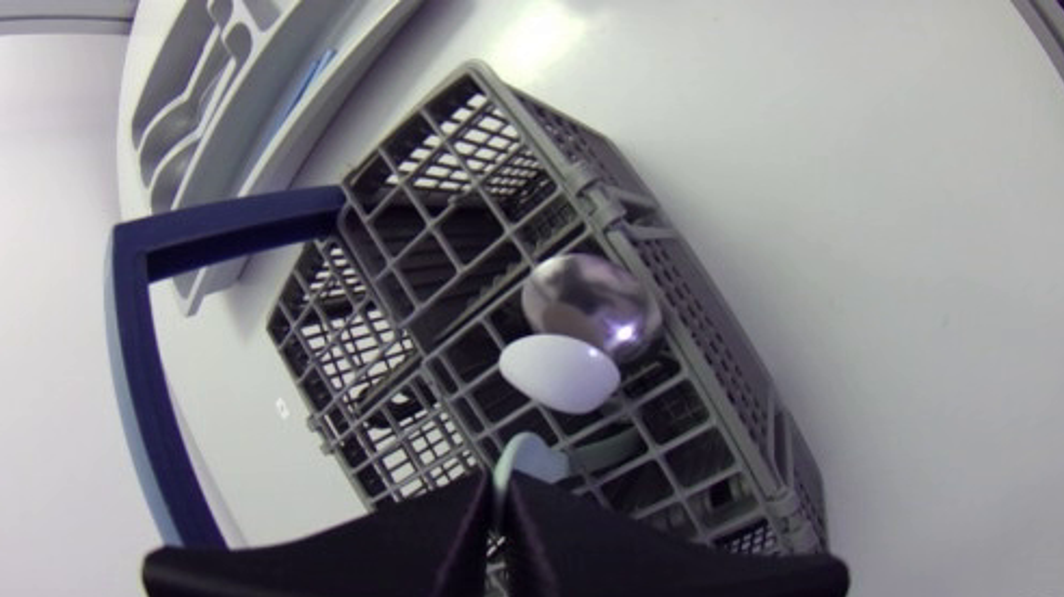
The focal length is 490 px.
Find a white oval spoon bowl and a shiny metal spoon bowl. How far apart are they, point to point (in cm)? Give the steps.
White oval spoon bowl: at (561, 373), depth: about 10.7 cm
Shiny metal spoon bowl: at (591, 295), depth: about 10.5 cm
Difference in the image plane: about 1.8 cm
Depth difference = 10.7 - 10.5 = 0.2 cm
Total distance = sqrt(difference in the image plane^2 + depth difference^2) = sqrt(1.8^2 + 0.2^2) = 1.8 cm
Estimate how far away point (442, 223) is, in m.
0.144
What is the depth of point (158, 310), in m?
0.553
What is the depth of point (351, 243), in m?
0.155
